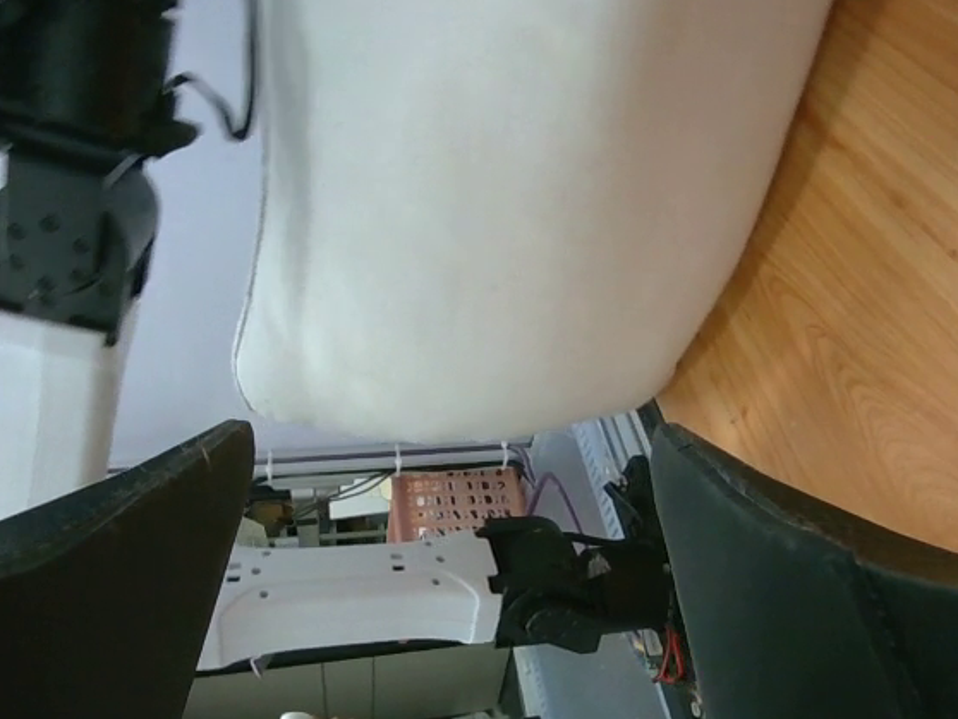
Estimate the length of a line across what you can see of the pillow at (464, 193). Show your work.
Actual span ~ 26.7 cm
Opposite edges: (265, 193), (764, 193)
Span in pixels = 764 - 265 = 499 px
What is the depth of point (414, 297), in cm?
34.4
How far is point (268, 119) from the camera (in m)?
0.313
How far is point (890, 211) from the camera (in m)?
0.303
